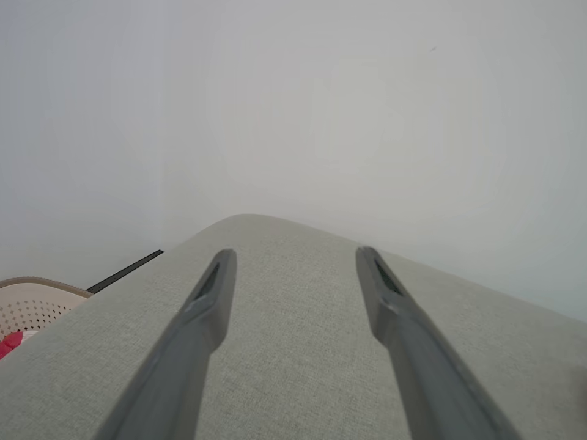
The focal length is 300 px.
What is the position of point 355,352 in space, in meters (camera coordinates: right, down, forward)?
(0.059, 0.126, 0.288)

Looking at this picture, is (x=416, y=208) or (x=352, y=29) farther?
(x=416, y=208)

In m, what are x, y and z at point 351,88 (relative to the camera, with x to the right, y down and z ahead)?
(0.108, -0.242, 0.545)

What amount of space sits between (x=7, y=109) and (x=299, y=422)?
0.574 m

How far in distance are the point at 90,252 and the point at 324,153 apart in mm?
562

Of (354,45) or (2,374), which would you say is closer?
(2,374)

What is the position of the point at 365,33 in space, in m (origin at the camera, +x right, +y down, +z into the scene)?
(0.124, -0.322, 0.502)

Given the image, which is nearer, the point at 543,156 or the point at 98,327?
the point at 98,327

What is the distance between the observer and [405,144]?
0.559 metres

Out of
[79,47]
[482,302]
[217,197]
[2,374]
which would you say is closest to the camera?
[2,374]

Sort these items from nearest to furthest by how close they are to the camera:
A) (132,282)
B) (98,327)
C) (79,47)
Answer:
1. (98,327)
2. (132,282)
3. (79,47)

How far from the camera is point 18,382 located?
22.3 centimetres

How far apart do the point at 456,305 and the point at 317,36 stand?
1.602 ft

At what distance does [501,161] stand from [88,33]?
2.471 ft

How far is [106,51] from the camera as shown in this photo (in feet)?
1.723

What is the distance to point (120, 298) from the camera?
0.311m

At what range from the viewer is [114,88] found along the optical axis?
1.863 ft

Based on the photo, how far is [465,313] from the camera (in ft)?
1.182

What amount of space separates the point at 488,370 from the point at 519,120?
1.401 ft

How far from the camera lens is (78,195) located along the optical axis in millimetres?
591

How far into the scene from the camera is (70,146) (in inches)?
21.24

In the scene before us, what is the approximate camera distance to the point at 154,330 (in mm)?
281

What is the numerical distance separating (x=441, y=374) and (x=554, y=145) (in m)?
0.626
